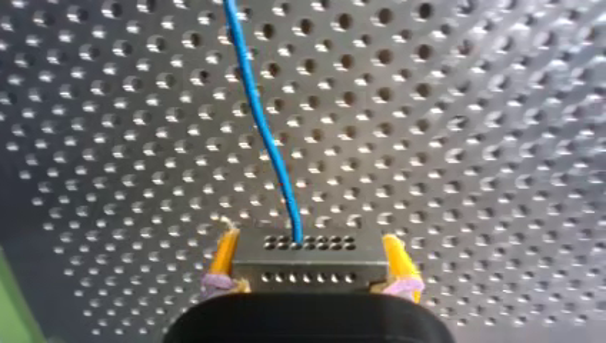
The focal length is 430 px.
**Question:** Which of these two is further from the camera: the surface at 588,299, the perforated bench at 465,143?
Options: the perforated bench at 465,143 | the surface at 588,299
**Answer:** the surface at 588,299

**Question:** Which of these two is further from the camera: the connector at 308,265, the surface at 399,70?
Options: the surface at 399,70 | the connector at 308,265
**Answer:** the surface at 399,70

**Question:** Which of these two is further from the camera: the surface at 70,290, the surface at 97,166?
Options: the surface at 97,166 | the surface at 70,290
**Answer:** the surface at 70,290

**Question:** Which of these two is further from the camera: the surface at 189,219, the surface at 572,73?
Options: the surface at 572,73 | the surface at 189,219
**Answer:** the surface at 189,219

**Question:** Distance of the surface at 250,156 from the lens?
Options: 262 millimeters | 176 millimeters
**Answer:** 262 millimeters

